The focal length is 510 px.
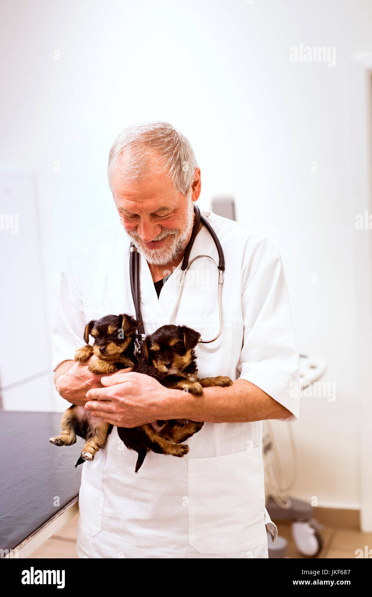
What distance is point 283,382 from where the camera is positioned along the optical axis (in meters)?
1.30

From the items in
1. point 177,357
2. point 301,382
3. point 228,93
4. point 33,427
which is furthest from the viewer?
point 228,93

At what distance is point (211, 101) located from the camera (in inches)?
111

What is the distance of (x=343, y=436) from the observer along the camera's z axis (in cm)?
289

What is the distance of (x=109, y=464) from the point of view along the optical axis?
4.59 feet

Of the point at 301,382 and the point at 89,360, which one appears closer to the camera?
the point at 89,360

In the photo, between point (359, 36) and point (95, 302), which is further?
point (359, 36)

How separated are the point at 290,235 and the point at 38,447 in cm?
174

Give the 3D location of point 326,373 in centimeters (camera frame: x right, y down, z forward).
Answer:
(78, 41, 286)

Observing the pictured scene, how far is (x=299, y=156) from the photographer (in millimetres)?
2773

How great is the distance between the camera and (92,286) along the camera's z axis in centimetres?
149

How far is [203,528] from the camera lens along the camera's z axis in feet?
4.47

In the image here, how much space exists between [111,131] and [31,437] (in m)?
1.82

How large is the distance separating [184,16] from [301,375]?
202cm

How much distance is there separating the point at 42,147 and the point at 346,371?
2210 millimetres

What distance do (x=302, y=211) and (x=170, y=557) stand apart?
1972 millimetres

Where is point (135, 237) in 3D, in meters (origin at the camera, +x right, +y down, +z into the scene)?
(-0.14, -0.17, 1.39)

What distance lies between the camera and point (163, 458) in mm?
1366

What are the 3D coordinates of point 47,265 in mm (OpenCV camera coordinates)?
(-865, -205, 3201)

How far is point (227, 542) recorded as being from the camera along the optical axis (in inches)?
53.7

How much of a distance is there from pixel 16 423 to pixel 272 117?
2005 millimetres

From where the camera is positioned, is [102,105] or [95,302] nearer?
[95,302]

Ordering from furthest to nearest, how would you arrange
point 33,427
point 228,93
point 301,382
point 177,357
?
point 228,93
point 301,382
point 33,427
point 177,357
